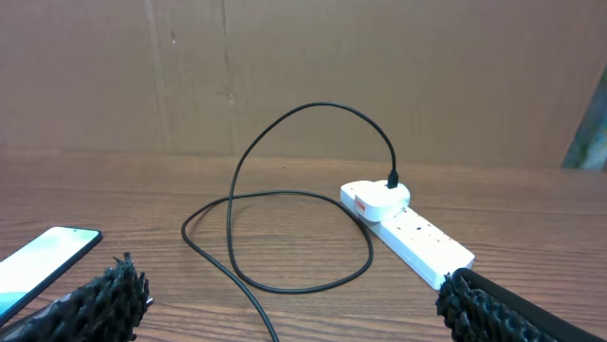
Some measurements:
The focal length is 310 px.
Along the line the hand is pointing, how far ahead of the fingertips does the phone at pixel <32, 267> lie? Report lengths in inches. 7.4 in
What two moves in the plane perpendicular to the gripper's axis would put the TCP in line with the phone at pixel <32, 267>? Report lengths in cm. left 29.8 cm; down 16.7 cm
